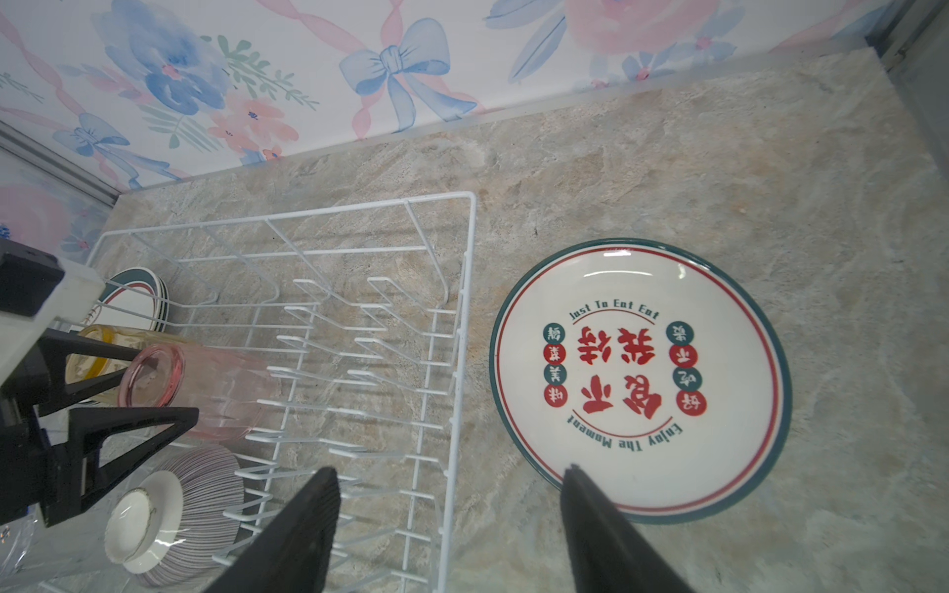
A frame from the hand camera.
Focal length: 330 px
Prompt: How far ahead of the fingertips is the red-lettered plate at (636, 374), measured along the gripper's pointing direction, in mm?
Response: 145 mm.

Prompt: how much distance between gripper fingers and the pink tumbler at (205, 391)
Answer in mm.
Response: 292 mm.

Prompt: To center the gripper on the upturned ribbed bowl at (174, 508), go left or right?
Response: Left.

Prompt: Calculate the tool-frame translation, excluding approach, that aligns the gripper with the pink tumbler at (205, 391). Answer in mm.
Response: Left 211 mm, down 113 mm.

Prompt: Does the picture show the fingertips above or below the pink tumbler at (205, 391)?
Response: Below.

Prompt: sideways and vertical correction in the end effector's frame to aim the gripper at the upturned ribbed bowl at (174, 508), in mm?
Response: Left 226 mm, down 185 mm.

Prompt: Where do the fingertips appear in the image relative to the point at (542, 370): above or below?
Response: Below.

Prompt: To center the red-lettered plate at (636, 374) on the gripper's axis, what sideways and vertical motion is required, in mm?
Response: Right 151 mm, down 82 mm.

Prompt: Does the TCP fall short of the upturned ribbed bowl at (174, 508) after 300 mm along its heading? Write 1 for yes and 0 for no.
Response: 0

